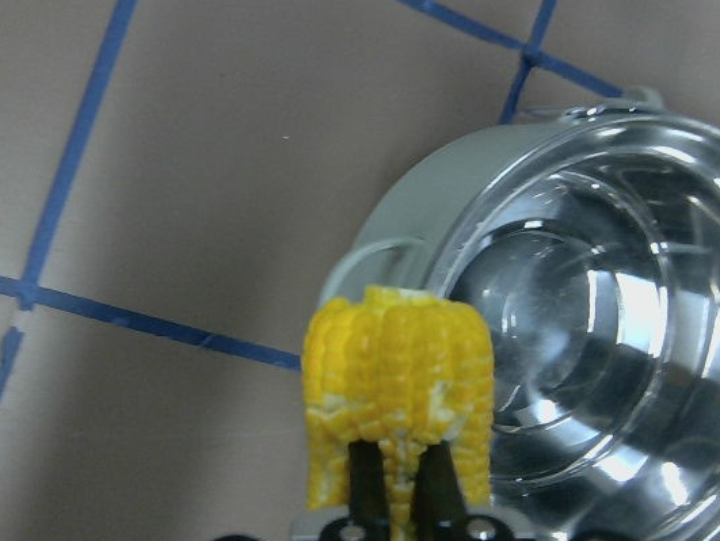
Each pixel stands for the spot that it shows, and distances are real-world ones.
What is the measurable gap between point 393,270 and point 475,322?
13.5cm

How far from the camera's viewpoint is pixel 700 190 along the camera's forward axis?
0.334m

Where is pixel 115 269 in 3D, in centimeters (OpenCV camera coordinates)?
(-14.0, -0.1, 35.9)

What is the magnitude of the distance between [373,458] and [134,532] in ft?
0.964

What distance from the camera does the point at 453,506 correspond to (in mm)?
128

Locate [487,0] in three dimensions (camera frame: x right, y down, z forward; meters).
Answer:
(0.082, -0.174, 0.403)

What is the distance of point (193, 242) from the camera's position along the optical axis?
0.369 meters

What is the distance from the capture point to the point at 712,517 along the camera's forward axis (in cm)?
34.2

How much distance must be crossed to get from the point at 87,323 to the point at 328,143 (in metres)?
0.177

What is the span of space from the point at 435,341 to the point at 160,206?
252 mm

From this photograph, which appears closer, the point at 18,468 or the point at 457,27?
the point at 18,468

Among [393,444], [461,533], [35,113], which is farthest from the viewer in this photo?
[35,113]

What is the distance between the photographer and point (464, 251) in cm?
27.5

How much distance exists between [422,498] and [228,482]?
0.283 meters

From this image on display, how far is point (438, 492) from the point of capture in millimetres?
133

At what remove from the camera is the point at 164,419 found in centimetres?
37.7

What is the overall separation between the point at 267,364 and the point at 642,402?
231 mm

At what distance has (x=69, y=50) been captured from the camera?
339 millimetres

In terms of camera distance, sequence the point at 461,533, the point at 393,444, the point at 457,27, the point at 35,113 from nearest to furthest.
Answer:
the point at 461,533 < the point at 393,444 < the point at 35,113 < the point at 457,27

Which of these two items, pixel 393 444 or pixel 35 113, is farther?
pixel 35 113

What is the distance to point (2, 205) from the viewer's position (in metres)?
0.338

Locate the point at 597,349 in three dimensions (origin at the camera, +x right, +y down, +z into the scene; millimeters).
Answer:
(151, 50, 405)
